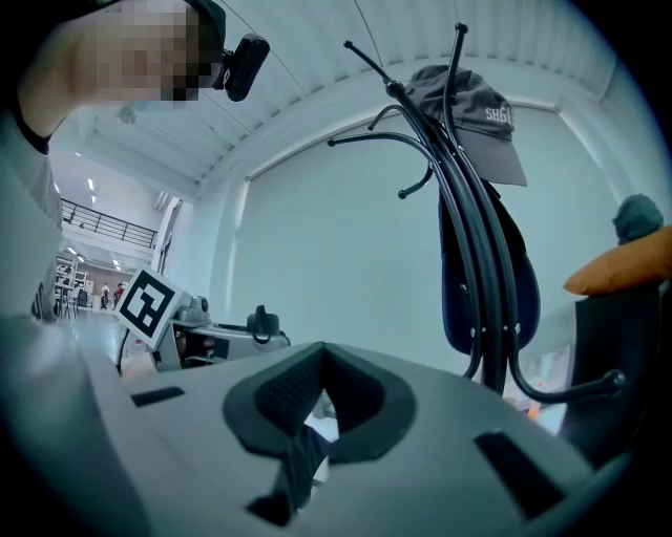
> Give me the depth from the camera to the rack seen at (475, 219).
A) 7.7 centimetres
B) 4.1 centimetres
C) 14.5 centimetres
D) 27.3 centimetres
C
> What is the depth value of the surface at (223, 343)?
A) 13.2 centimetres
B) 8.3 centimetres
A
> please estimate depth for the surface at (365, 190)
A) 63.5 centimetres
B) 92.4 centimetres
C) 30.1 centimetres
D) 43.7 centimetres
B
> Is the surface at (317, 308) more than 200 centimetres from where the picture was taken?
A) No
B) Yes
A
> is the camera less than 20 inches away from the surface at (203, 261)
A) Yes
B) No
B
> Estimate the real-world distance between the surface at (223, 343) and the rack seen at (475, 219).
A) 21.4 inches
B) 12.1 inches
B
